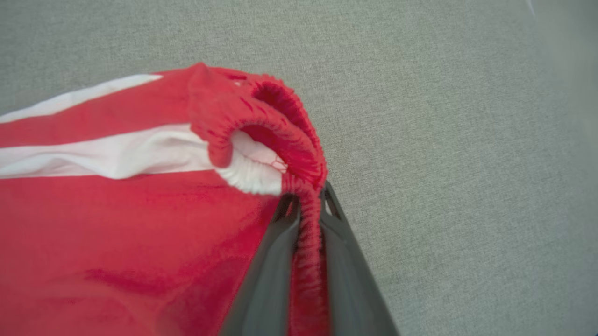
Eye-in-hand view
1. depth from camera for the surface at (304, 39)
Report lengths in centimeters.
18cm
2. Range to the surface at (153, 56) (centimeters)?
16cm
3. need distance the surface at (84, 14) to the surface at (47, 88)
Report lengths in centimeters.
7cm
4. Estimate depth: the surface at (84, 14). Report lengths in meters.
0.16m
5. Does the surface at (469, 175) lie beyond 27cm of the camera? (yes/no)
No
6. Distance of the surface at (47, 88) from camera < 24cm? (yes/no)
Yes
